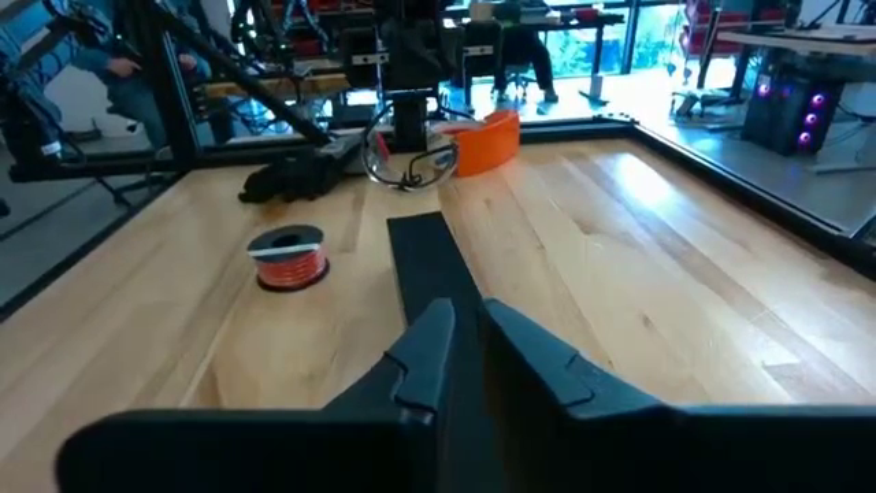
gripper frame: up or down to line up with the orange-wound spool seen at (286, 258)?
down
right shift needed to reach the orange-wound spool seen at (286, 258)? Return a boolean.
False
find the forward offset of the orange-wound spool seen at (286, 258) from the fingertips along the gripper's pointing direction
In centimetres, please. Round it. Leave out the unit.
26
